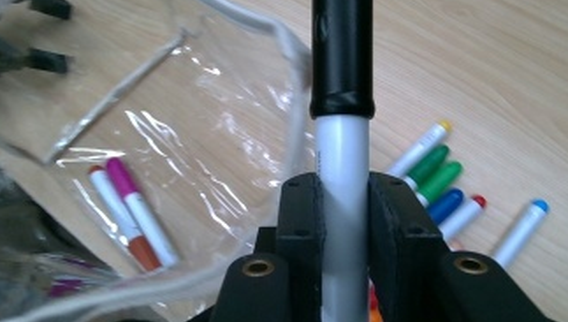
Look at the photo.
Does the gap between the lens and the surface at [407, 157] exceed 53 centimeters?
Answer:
no
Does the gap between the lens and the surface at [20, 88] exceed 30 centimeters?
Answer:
yes
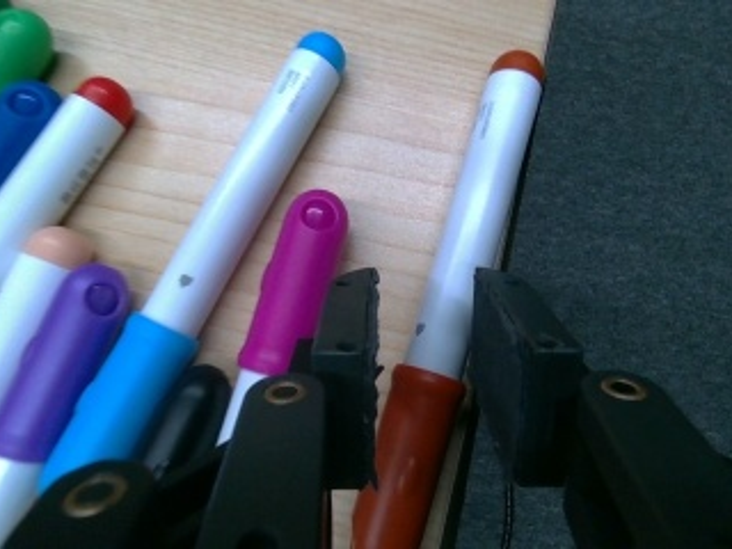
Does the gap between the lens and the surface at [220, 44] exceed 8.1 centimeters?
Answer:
yes
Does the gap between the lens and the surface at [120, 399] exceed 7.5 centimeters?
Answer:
yes
